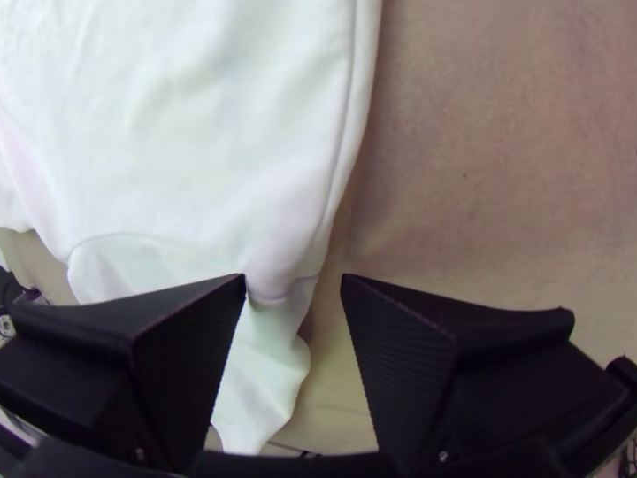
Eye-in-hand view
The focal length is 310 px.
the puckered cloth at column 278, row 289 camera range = 4.6 inches
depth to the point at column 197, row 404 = 2.7 inches
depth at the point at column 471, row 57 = 2.7 inches
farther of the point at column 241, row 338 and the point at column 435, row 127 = the point at column 241, row 338
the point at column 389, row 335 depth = 2.8 inches
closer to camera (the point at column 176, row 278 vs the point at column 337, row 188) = the point at column 337, row 188
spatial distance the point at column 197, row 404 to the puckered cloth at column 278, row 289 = 2.2 inches
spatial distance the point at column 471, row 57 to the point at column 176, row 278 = 6.2 inches
